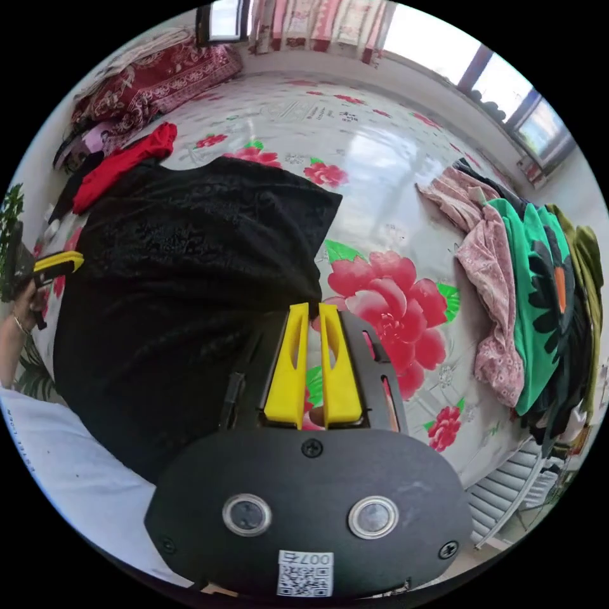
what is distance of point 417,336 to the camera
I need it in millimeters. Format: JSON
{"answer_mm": 212}

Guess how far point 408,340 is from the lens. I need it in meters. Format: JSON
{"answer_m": 0.210}

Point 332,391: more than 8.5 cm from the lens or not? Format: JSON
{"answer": false}

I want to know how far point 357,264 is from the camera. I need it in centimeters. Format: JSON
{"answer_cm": 22.7}

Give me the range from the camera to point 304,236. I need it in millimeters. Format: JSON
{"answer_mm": 224}

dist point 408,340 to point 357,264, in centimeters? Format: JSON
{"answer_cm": 12.1}

